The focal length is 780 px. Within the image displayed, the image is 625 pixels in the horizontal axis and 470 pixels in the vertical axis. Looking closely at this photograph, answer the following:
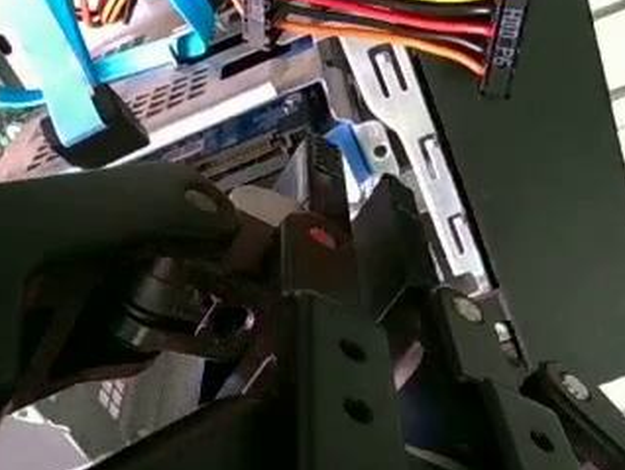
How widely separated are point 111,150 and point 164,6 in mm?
198

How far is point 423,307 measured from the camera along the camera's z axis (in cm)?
12.7

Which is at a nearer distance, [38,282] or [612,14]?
[38,282]

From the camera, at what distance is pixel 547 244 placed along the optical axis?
18.8cm

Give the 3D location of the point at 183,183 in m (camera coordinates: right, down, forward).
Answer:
(-0.019, -0.007, 0.113)

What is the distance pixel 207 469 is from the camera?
0.077 meters

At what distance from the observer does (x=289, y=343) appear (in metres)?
0.092

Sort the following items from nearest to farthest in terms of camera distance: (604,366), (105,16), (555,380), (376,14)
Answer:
(555,380), (376,14), (604,366), (105,16)

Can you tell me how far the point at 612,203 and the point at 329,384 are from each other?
0.403 feet

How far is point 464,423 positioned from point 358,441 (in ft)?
0.091

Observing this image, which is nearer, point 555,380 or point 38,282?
point 38,282

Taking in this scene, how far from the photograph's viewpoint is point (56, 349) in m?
0.097

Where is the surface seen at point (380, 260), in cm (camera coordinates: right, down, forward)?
(1.2, 0.5, 14.3)

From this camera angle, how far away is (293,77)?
20.1cm

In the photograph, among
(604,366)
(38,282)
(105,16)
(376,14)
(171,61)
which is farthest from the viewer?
(105,16)

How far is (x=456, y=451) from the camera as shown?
0.330 feet

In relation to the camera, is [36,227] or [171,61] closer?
[36,227]

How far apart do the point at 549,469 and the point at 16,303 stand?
0.204 ft

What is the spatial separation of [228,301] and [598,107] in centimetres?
10.1

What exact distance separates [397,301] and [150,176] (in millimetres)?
47

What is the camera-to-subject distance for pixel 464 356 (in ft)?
0.369

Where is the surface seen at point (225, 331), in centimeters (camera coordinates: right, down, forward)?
(-1.3, 1.4, 11.5)

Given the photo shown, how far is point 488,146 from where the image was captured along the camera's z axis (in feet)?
0.573
